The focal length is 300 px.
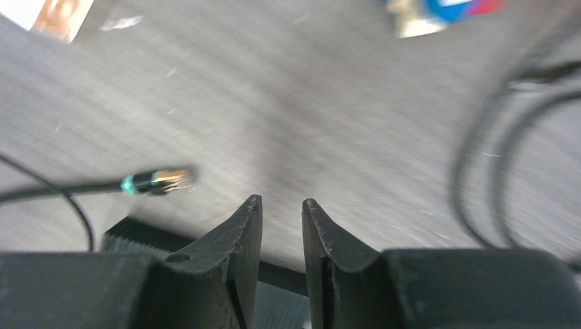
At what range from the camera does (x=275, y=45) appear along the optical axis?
0.187 m

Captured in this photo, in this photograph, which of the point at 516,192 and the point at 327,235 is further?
the point at 516,192

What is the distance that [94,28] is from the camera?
18.4cm

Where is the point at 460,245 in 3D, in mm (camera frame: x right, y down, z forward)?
(125, 56, 212)

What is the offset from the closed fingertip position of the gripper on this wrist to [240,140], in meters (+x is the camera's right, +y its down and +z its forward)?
(-0.028, -0.036, 0.048)

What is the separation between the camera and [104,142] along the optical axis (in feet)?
0.645

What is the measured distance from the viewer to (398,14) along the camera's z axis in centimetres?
18.2

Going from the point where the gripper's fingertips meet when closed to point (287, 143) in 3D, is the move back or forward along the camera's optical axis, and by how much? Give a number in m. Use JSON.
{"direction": "forward", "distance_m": 0.048}

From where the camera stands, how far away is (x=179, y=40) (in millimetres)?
185

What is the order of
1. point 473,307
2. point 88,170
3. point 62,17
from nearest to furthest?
point 473,307 → point 62,17 → point 88,170

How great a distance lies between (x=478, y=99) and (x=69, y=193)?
28.4 cm

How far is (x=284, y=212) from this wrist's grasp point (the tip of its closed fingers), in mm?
58

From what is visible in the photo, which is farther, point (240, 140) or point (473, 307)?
point (240, 140)

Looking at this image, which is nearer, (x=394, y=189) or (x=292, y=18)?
(x=292, y=18)

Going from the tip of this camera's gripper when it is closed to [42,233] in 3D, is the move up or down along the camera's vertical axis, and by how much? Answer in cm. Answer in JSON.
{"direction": "down", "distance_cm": 2.8}

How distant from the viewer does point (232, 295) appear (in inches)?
2.78

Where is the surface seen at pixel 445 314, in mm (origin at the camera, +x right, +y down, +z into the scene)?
(17, 15, 30)

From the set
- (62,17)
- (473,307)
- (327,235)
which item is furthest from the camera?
(62,17)

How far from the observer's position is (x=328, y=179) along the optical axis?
0.202 meters

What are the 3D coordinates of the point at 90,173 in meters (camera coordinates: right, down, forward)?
(-0.134, 0.003, 0.200)

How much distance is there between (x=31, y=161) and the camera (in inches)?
7.81

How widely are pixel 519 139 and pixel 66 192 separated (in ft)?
1.025

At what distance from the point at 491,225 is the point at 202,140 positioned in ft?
0.692

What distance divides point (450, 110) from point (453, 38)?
0.045 meters

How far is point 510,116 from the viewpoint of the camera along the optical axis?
0.642ft

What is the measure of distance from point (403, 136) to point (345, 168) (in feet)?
0.144

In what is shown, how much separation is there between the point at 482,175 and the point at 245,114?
16.7 centimetres
